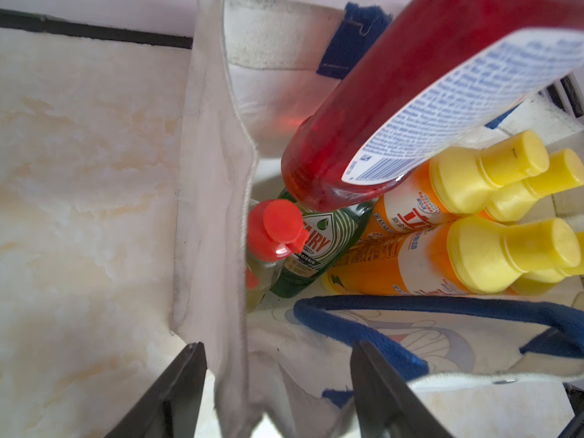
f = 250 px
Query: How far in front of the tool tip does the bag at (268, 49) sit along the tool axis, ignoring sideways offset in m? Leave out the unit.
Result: 0.082
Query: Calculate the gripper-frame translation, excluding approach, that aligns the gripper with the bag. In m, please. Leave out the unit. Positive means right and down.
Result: (-0.003, -0.100)
